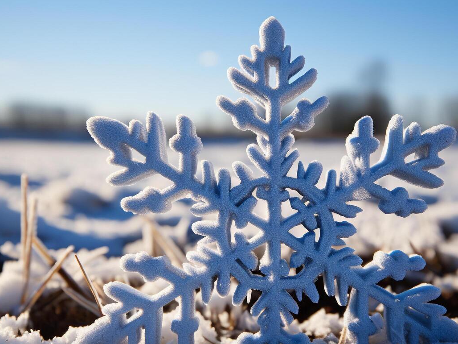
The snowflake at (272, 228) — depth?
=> It's roughly 6.6 in from the lens.
